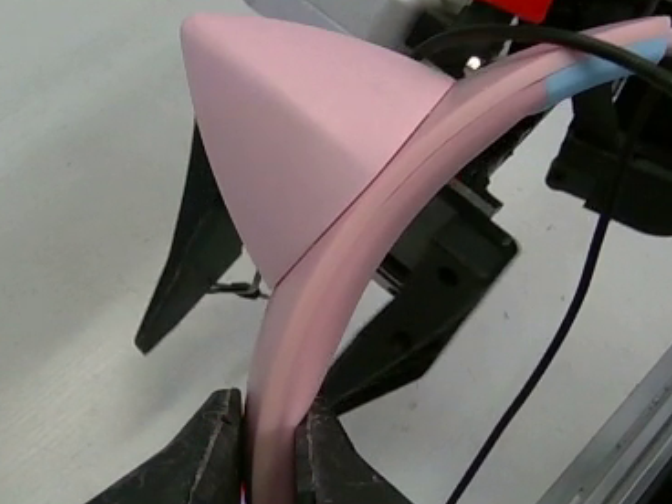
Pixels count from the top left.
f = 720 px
What's the z-distance of point <101, 152> from the camera (centimetres)? -> 45.7 centimeters
Which object has the greater depth, point <33, 218> or point <609, 340>? -> point <609, 340>
distance from camera to point <435, 117> (centimetres)? -> 12.4 centimeters
Point <179, 340> — depth (centimetres)? -> 43.4 centimeters
